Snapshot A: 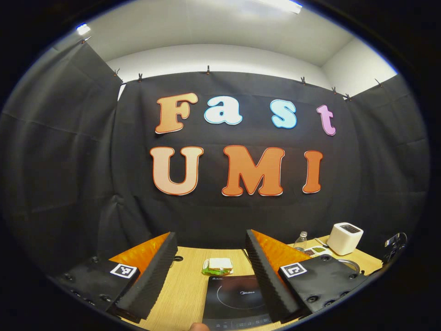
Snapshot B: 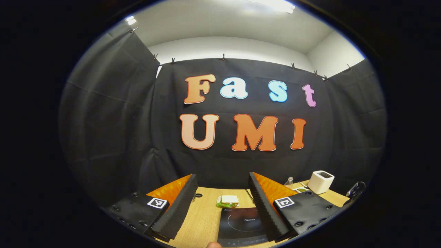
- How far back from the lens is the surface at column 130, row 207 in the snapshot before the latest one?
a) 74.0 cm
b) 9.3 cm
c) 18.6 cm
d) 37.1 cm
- a
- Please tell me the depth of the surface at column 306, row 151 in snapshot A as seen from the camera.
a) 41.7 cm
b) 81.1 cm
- b
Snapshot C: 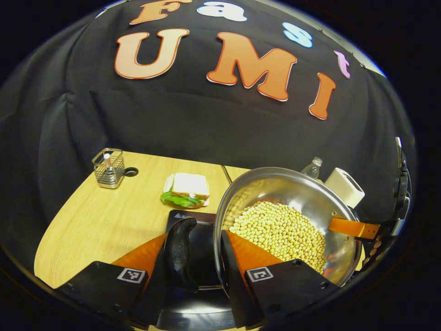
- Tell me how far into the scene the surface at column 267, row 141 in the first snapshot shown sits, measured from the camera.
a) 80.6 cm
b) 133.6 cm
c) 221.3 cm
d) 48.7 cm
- a
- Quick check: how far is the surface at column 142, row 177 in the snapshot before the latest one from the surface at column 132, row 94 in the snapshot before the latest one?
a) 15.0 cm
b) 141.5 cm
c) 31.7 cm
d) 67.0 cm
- d
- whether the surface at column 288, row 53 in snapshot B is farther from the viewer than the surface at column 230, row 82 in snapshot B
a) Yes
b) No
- a
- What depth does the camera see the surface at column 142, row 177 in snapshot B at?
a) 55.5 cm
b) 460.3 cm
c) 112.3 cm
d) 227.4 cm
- a
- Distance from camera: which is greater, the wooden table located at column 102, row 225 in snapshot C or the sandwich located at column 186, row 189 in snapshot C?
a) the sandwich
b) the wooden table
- a
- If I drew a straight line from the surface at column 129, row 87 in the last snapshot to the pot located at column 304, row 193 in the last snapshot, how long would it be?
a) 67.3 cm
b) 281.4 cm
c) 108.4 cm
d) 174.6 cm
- a
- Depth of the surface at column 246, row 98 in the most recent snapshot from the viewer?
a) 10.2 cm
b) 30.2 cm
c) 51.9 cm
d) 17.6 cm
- c
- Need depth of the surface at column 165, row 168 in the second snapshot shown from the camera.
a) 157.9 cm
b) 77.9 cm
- b
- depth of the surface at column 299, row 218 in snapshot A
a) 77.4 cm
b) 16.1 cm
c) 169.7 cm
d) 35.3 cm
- a
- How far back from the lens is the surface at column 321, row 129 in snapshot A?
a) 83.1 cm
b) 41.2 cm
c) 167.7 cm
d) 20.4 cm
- a
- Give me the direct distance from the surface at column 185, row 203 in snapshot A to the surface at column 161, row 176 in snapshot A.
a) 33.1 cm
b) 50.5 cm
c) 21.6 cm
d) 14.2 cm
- c
